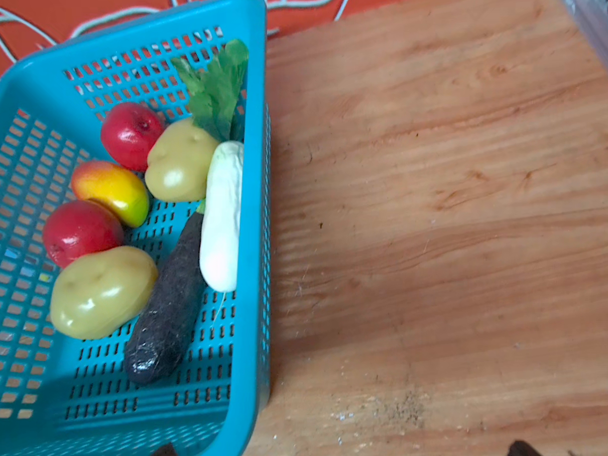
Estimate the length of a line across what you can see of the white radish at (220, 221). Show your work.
Actual size ≈ 12.3 cm
Edge pixels: (216, 290), (225, 142)
Size in the image = √((225 - 216)² + (290 - 142)²) = 148 px
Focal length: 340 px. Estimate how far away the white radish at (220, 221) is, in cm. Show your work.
Depth = focal length · actual size / size in the image = 340 · 12.3 / 148 = 28.3 cm
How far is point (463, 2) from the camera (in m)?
0.394
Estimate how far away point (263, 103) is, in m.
0.233
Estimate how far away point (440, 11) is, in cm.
39.5
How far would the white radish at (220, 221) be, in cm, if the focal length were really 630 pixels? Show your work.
Depth = focal length · actual size / size in the image = 630 · 12.3 / 148 = 52.4 cm
